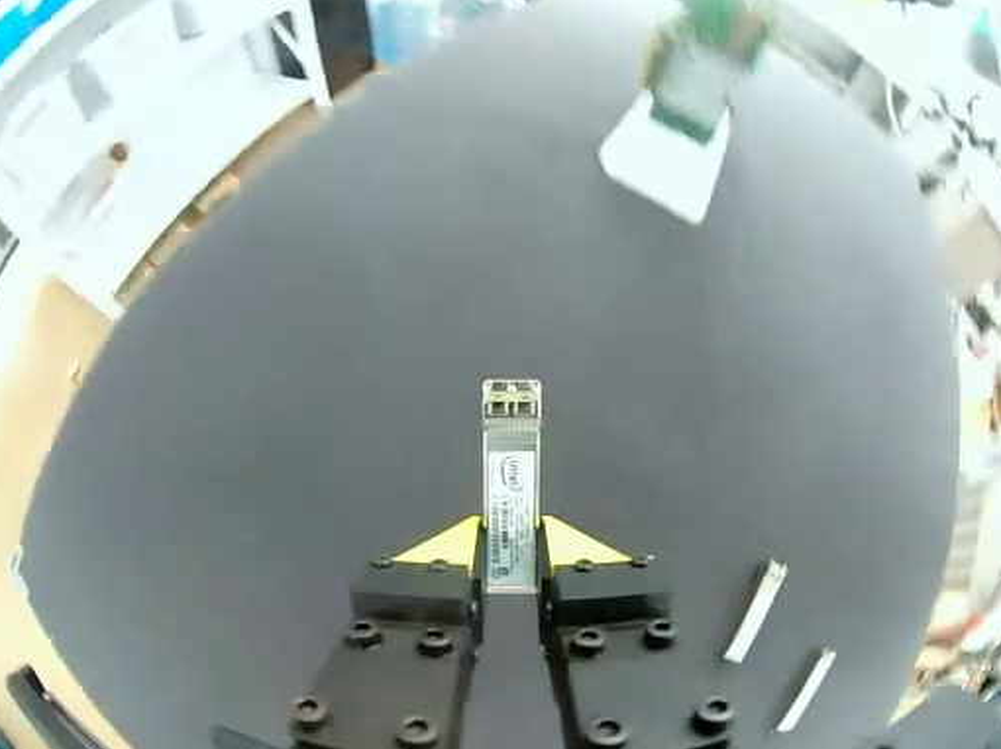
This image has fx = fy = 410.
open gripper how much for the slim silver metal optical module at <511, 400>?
15 mm
